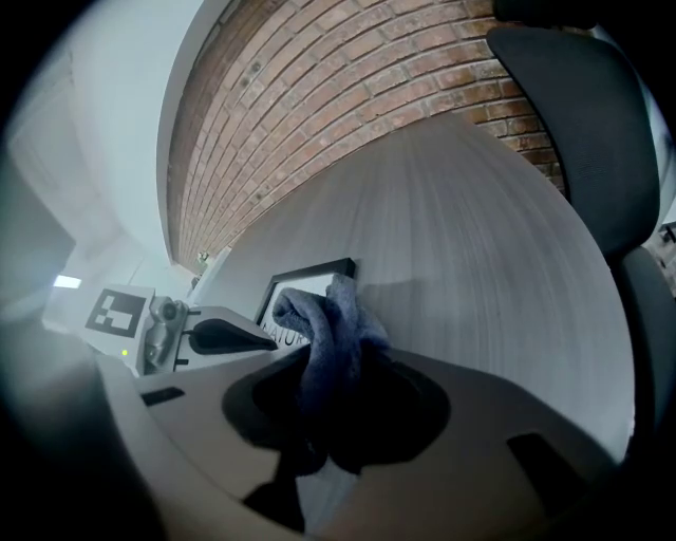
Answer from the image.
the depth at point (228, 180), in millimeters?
Approximately 681 mm.
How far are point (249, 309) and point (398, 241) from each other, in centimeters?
Approximately 28.3 cm.
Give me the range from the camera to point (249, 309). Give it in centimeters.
Approximately 27.9 cm.
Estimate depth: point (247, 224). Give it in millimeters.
Approximately 966 mm.
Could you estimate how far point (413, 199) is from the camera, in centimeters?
Approximately 17.9 cm.
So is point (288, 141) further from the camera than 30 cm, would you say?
Yes.
